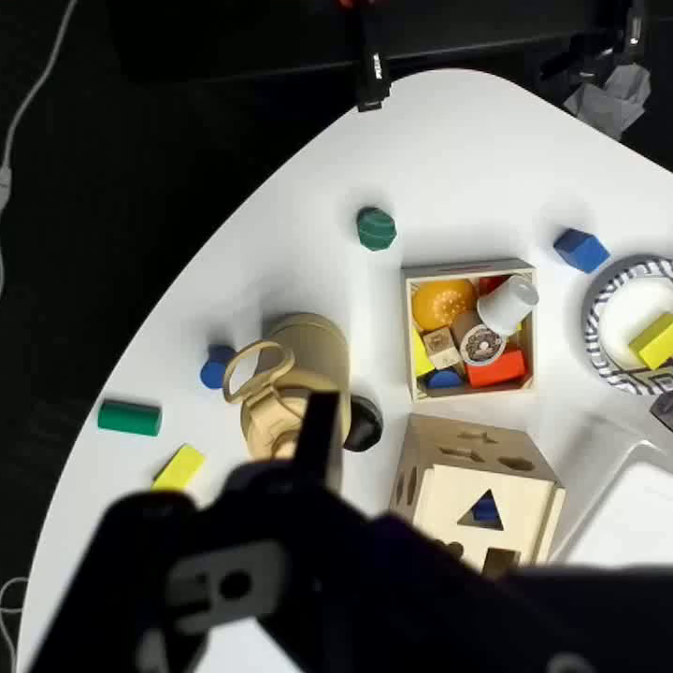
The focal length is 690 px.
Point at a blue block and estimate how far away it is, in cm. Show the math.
Pixel: (579, 246)
Endpoints: (563, 232), (598, 266)
Size in the image = sqrt((598 - 563)**2 + (266 - 232)**2) = 49 px
Physical size ~ 5.1 cm
Depth = focal length * physical size / size in the image = 690 * 5.1 / 49 = 71.8 cm
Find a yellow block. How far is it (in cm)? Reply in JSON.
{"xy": [665, 335], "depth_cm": 75.2}
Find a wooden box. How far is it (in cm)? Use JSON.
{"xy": [416, 274], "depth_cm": 70.3}
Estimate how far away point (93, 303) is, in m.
1.45
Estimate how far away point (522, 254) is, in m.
0.74
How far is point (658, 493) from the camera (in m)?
0.68
